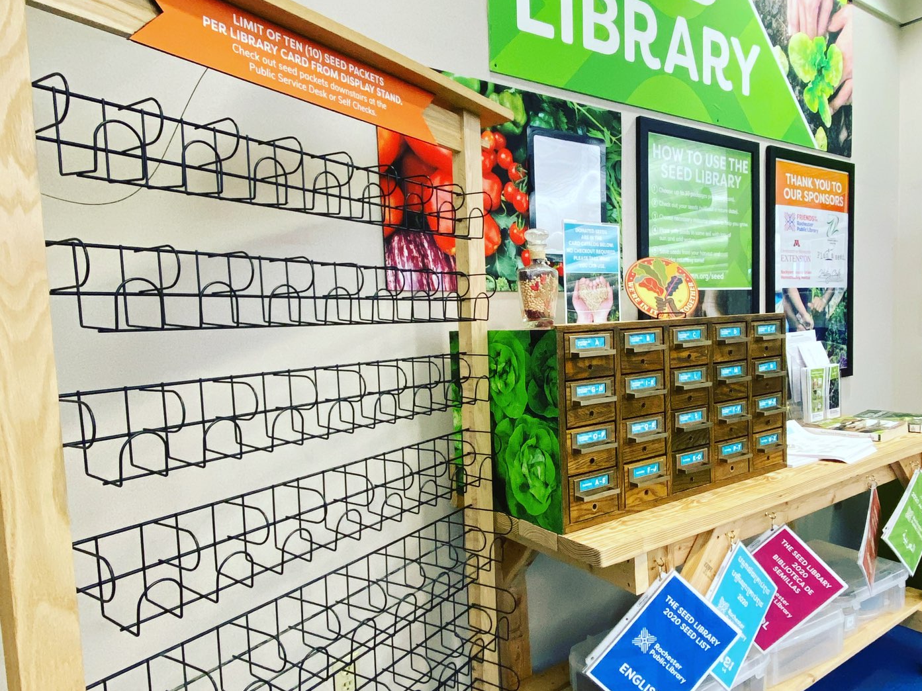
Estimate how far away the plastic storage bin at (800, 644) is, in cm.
186.3
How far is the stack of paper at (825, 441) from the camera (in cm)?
196.2
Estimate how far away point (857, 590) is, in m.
2.150
